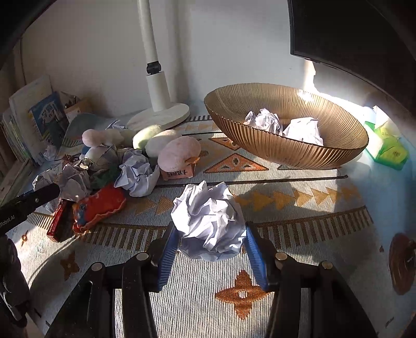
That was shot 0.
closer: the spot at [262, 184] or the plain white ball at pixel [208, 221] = The plain white ball at pixel [208, 221]
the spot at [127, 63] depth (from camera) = 313 millimeters
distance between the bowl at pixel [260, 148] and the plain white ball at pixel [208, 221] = 96 millimeters
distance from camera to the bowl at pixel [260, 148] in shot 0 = 154 millimeters
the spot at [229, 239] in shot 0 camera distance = 100 millimeters
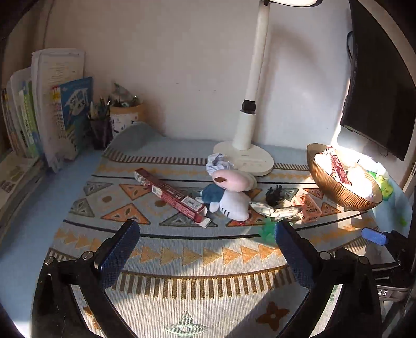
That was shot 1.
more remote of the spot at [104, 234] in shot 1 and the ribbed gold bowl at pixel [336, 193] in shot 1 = The ribbed gold bowl at pixel [336, 193] in shot 1
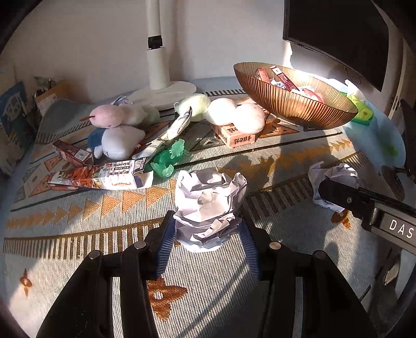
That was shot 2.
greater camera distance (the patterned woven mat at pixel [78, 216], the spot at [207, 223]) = The patterned woven mat at pixel [78, 216]
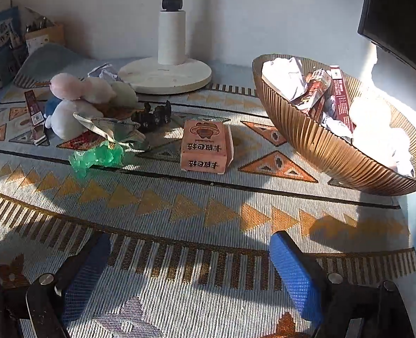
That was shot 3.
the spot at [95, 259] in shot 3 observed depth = 83 millimeters
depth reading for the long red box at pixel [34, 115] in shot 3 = 210 millimeters
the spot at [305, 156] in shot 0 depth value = 128 millimeters
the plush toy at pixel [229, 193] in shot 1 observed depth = 236 millimeters
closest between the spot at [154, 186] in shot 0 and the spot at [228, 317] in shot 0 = The spot at [228, 317] in shot 0
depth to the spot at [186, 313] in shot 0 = 97 millimeters
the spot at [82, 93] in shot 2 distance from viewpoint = 306 millimeters
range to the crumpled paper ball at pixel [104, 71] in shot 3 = 247 millimeters
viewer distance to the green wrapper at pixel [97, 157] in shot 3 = 169 millimeters
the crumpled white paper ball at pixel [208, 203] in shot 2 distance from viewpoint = 96 millimeters
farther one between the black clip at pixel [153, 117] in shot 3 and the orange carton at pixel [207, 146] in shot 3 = The black clip
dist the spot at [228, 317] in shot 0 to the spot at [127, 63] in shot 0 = 556 millimeters
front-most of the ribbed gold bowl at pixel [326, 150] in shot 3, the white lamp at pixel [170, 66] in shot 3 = The ribbed gold bowl
